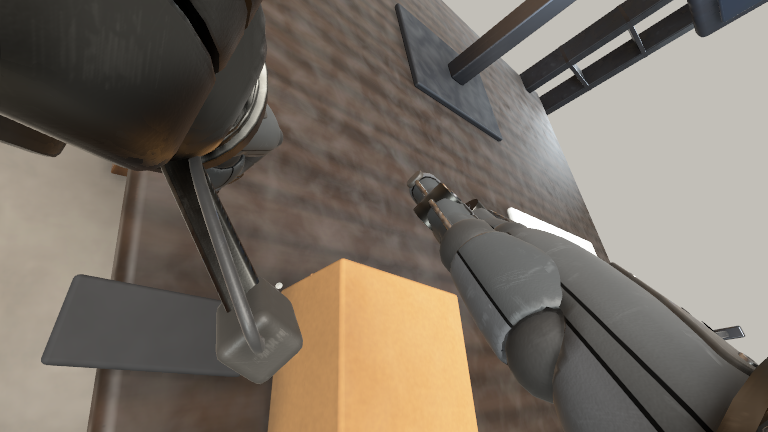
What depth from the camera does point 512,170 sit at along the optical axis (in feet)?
3.34

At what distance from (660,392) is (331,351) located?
25.2 centimetres

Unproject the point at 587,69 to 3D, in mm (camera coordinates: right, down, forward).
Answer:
(880, -633, 1619)

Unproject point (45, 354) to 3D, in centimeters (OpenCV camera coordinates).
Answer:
(-20.9, 8.6, 23.2)

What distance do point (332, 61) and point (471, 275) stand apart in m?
0.59

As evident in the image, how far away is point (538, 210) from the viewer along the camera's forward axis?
3.395 feet

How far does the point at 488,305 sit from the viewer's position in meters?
0.08

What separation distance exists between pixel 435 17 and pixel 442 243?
1160 millimetres

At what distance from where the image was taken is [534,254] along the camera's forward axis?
0.09 metres

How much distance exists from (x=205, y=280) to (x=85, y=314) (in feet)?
0.28

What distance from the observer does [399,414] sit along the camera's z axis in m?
0.28

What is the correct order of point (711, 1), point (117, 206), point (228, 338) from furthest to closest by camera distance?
1. point (117, 206)
2. point (711, 1)
3. point (228, 338)

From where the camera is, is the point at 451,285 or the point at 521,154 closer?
the point at 451,285

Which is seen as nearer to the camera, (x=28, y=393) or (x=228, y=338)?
(x=228, y=338)

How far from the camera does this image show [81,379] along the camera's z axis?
79.8 cm

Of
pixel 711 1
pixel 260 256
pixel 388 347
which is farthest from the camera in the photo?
pixel 711 1

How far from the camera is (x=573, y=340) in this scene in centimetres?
6.7

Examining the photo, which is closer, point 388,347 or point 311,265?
point 388,347

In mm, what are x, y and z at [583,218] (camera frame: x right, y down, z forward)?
(721, 9, 1354)

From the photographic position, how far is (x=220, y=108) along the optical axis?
10.8 centimetres

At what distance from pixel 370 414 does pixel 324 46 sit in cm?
54.9

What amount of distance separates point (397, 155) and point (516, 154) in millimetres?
604

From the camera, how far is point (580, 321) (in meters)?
0.07
